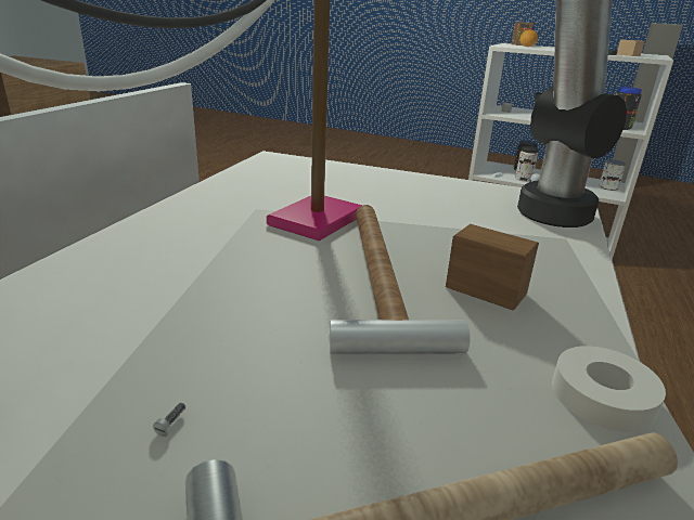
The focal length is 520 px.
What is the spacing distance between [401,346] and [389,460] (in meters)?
0.10

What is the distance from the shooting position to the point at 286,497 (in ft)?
0.96

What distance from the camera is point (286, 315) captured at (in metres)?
0.46

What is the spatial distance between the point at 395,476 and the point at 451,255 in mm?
247

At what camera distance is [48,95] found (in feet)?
7.99

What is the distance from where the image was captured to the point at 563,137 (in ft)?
2.14

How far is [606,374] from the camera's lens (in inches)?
15.43

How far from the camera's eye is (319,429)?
340 mm

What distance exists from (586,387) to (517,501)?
0.405 feet

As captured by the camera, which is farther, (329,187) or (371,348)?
(329,187)

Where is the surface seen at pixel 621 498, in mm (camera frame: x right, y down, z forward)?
(161, 140, 302)

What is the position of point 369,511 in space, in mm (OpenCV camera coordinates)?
(11, 126, 257)

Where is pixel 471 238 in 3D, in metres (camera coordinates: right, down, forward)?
(0.118, -0.020, 0.488)

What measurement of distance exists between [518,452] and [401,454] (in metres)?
0.08

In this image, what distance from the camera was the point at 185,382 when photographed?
14.74 inches

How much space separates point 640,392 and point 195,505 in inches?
11.77

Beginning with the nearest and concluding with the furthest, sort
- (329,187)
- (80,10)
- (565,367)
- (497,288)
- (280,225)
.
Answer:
(80,10) → (565,367) → (497,288) → (280,225) → (329,187)

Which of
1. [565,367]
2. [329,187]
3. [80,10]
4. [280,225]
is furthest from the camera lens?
[329,187]

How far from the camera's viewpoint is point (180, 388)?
0.37 m

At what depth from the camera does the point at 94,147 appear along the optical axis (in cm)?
77.5

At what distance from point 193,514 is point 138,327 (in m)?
0.22

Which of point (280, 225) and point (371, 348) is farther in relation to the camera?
point (280, 225)
